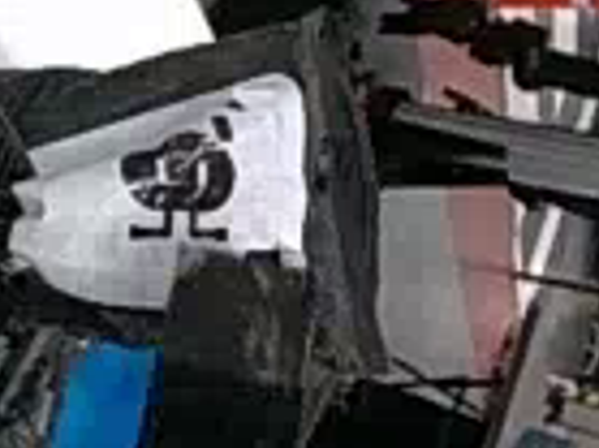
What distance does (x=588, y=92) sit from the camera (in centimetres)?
178.6

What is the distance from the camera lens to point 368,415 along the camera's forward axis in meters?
2.87

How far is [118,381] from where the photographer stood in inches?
25.13

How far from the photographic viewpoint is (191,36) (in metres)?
0.63

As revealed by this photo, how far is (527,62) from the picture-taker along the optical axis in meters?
1.82

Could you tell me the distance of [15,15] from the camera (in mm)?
479

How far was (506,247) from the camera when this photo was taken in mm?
5472

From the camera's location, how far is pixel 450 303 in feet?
15.19

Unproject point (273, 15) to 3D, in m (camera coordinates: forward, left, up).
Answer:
(1.959, 0.054, 0.438)

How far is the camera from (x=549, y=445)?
8.368 feet
